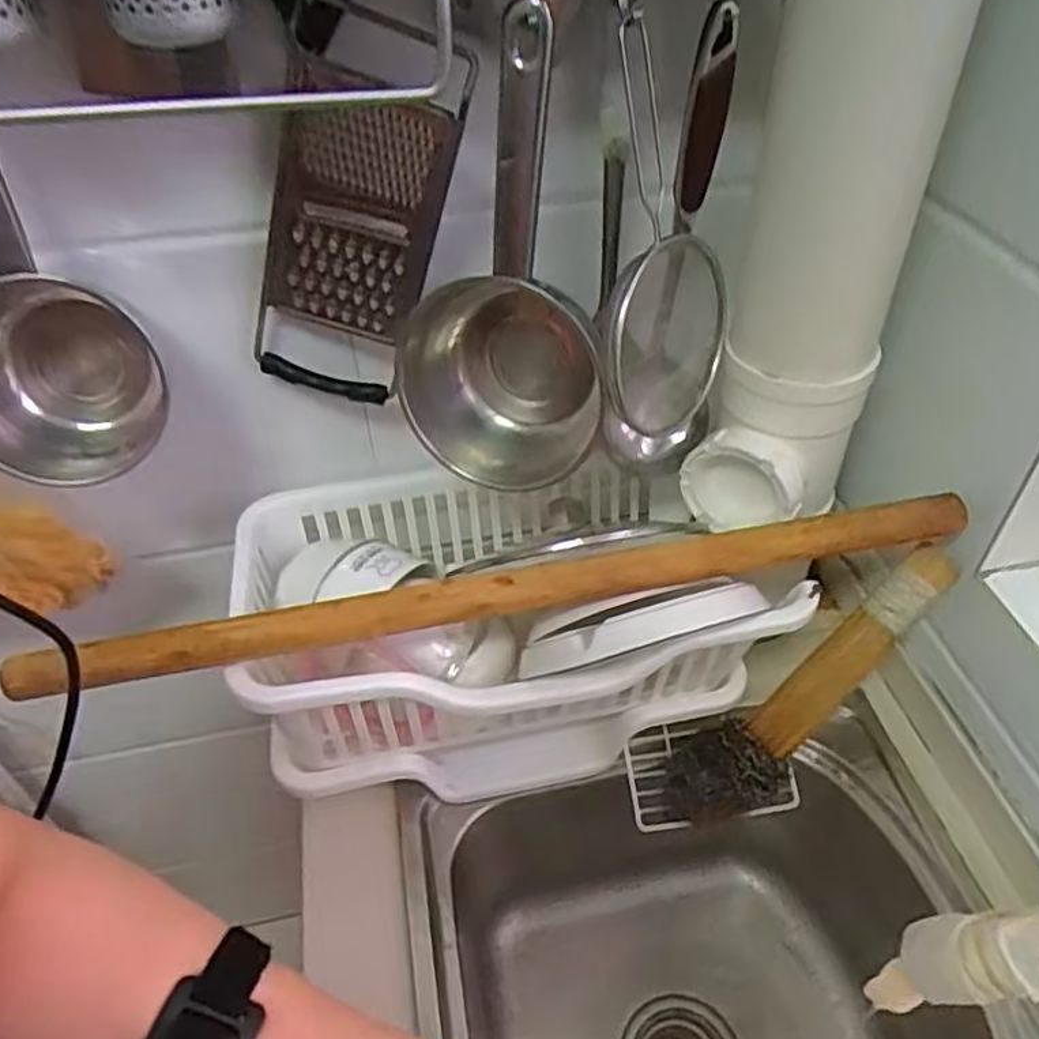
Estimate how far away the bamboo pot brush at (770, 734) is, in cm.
65.6
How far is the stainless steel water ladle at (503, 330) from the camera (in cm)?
52.5
